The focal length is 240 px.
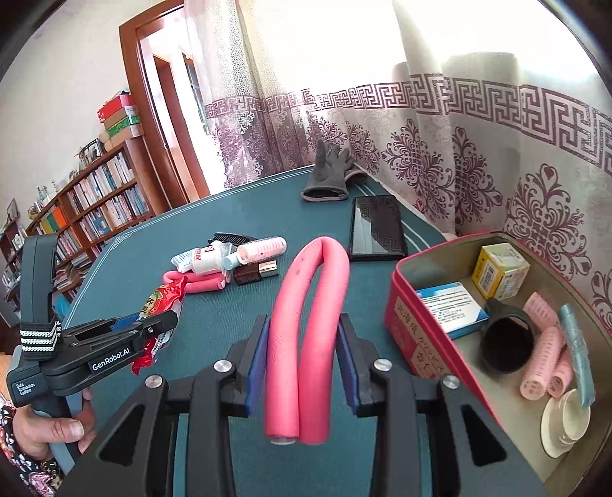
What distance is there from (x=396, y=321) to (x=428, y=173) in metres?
0.20

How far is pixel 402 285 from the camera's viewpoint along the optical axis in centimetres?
16.0

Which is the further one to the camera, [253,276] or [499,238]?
[253,276]

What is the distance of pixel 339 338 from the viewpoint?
0.331 ft

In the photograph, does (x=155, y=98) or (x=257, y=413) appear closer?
(x=257, y=413)

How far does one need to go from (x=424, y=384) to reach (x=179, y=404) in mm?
88

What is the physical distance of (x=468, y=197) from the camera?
0.848 feet

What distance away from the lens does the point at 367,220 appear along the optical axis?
34.0 cm

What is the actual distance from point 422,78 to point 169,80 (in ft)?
8.87

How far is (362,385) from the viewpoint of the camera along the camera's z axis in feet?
0.23

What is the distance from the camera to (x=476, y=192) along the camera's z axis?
23.7 cm

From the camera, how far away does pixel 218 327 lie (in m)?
0.25

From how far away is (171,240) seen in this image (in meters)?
0.46

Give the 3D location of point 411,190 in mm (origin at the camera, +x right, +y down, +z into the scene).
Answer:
(214, -139, 406)

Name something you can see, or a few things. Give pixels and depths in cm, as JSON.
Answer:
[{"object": "red tin", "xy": [406, 325], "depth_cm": 16.0}, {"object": "folded pink curler", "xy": [310, 325], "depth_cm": 10.6}]

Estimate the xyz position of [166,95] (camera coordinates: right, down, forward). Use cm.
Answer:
(-142.3, -174.9, 168.7)

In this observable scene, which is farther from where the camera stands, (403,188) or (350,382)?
(403,188)

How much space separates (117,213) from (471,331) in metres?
1.82
